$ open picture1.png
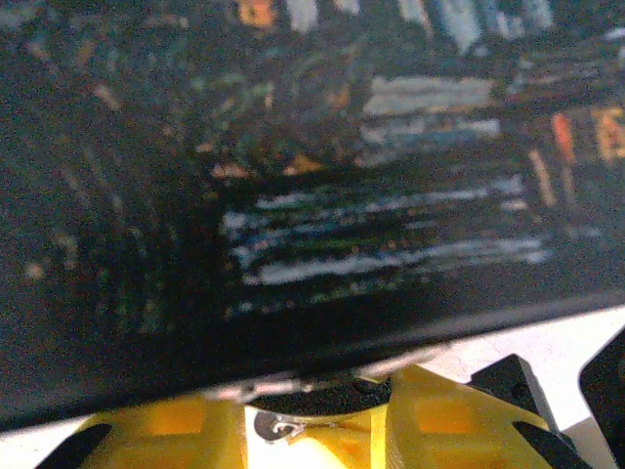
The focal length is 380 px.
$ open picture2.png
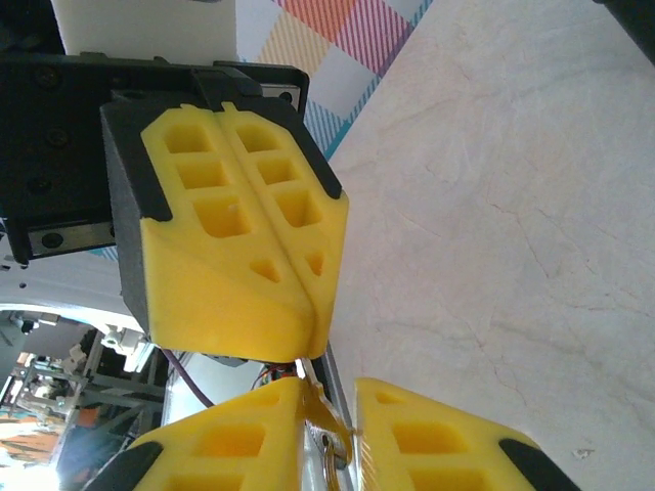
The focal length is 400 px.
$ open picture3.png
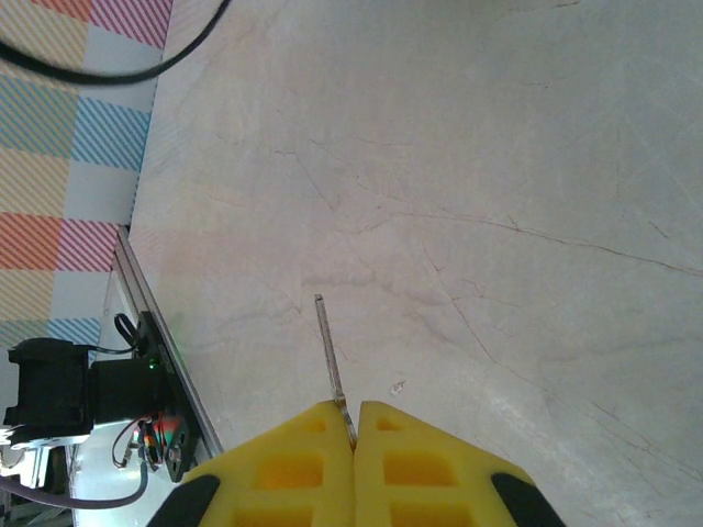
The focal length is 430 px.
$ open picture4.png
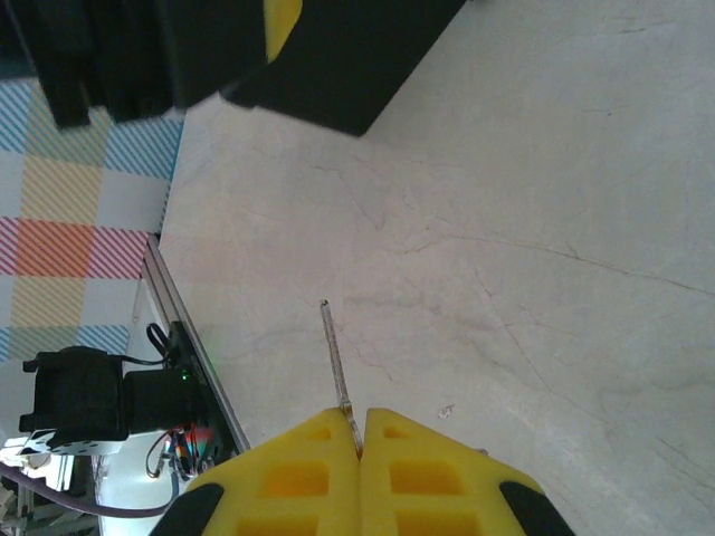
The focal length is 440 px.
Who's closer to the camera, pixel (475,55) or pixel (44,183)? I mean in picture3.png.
Going with pixel (475,55).

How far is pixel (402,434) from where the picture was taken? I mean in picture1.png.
Its depth is about 0.061 m.

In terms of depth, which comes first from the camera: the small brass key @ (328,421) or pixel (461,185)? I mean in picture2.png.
The small brass key @ (328,421) is in front.

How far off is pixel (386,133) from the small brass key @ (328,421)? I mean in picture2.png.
About 0.478 m, straight-line.

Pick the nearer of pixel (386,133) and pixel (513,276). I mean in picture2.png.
Pixel (513,276) is nearer.

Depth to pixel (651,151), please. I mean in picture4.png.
0.144 m or so.

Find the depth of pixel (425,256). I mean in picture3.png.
Maybe 0.194 m.

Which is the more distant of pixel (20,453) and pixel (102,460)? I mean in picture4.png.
I'd go with pixel (102,460).

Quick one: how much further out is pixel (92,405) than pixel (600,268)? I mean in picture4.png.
My estimate is 0.217 m.

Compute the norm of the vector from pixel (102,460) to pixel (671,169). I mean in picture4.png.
It comes to 1.030 m.

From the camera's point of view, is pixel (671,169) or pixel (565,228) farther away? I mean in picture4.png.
My answer is pixel (565,228).

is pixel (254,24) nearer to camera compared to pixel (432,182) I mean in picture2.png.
no

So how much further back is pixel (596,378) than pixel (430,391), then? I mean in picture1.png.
0.048 m, approximately.

